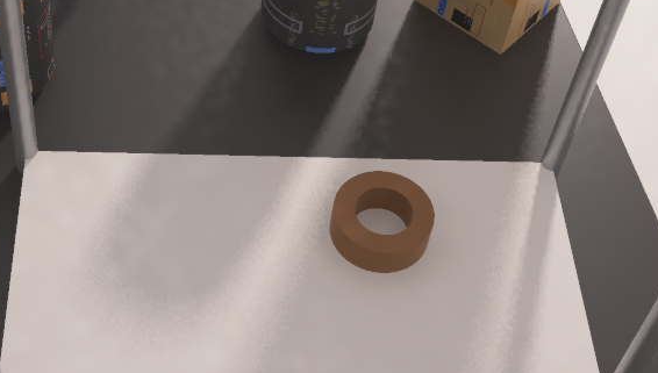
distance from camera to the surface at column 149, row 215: 66.7 centimetres
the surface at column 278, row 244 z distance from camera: 66.4 centimetres
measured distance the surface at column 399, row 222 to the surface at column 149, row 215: 13.9 centimetres
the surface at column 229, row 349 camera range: 62.1 centimetres
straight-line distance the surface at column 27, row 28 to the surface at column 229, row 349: 21.5 centimetres
